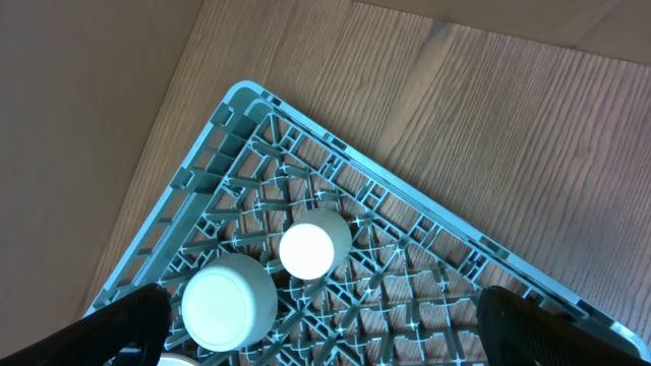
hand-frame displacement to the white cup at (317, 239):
left by 6 millimeters, down by 119 millimeters, forward by 205 millimeters
